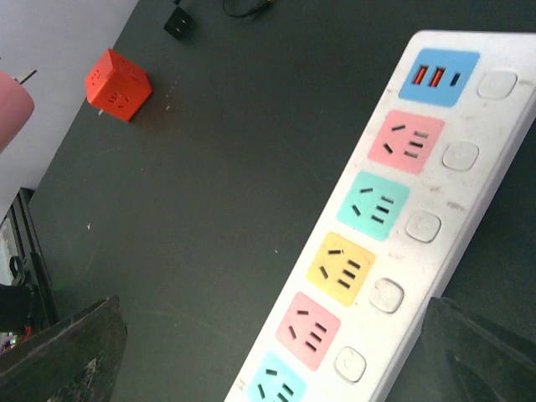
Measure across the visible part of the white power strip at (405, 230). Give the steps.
True span ≈ 7.8 cm
Endpoints: (332, 193), (460, 258)
Apparent span = sqrt((460 - 332)^2 + (258 - 193)^2) = 144 px
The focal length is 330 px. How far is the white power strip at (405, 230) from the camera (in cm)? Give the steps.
Distance from the camera = focal length * true span / apparent span = 330 * 7.8 / 144 = 17.9 cm
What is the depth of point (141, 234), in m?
0.371
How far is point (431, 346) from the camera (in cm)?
9.3
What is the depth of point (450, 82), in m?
0.184
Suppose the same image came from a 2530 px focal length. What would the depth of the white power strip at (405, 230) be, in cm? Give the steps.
Distance from the camera = focal length * true span / apparent span = 2530 * 7.8 / 144 = 137.0 cm
